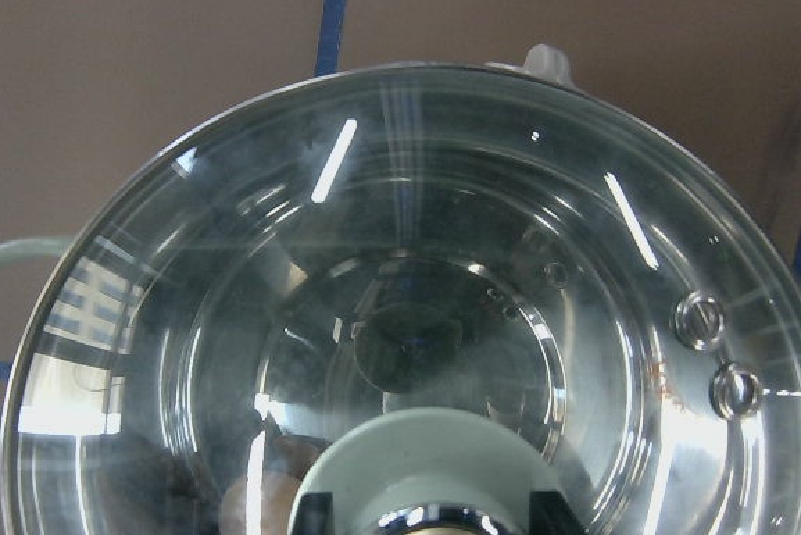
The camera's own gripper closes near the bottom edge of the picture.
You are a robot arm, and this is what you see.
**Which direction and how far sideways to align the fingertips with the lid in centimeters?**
Left: 1.8 cm.

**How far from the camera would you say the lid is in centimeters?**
Approximately 26.5 cm.

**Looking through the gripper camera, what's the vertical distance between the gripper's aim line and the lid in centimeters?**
Up: 6.7 cm.

